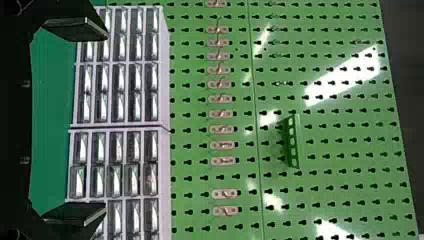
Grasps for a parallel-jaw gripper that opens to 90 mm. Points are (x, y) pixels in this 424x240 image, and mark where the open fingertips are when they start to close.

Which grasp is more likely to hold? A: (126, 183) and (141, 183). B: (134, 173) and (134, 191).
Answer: A

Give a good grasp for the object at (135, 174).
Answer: [[132, 160], [133, 198]]

